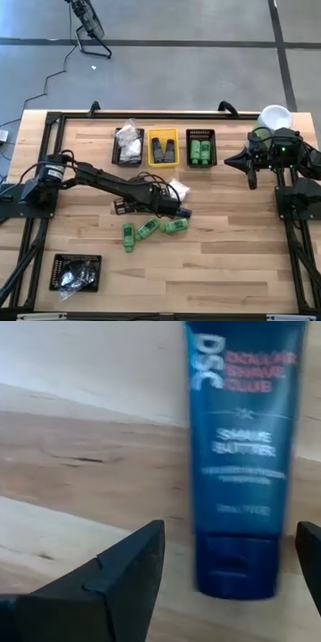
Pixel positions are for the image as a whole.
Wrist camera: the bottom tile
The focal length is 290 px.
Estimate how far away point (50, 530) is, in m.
0.113
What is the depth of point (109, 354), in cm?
11.1
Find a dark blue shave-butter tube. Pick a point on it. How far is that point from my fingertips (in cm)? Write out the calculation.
Where the fingertips would meet: pixel (230, 534), depth ≈ 11.0 cm
Dark blue shave-butter tube: pixel (239, 455), depth ≈ 9.1 cm
Forward = object depth - fingertip depth = 9.1 - 11.0 = -1.9 cm
Right of the fingertips ≈ 0.1 cm
Down from the fingertips ≈ -2.8 cm
Total distance = √(forward² + right² + down²) = √((-1.9)² + 0.1² + (-2.8)²) = 3.4 cm
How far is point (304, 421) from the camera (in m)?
0.112
